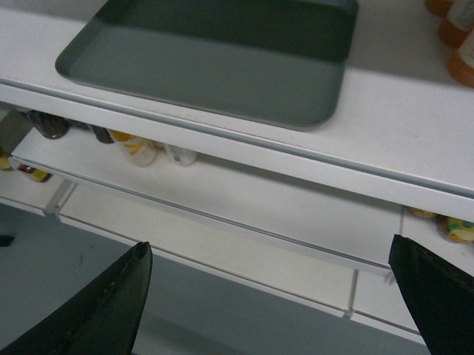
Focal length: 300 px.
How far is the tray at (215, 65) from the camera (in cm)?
37.7
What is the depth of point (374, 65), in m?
0.362
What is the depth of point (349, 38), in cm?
37.3
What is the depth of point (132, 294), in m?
0.086
